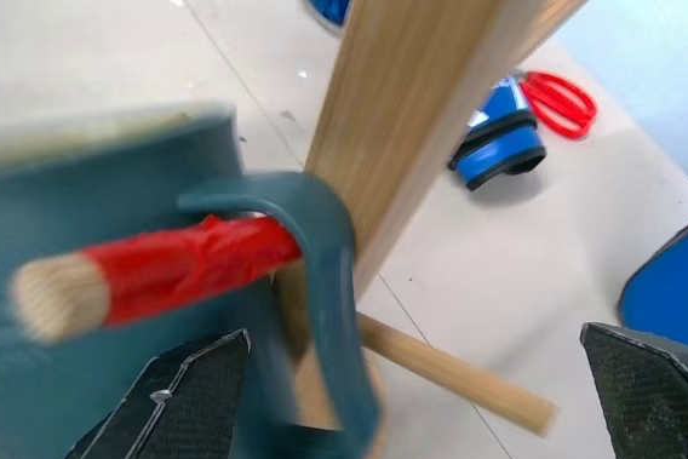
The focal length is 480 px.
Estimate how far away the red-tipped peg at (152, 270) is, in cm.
7.2
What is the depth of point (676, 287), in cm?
30.5
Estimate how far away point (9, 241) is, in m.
0.08
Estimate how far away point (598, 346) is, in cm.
9.5
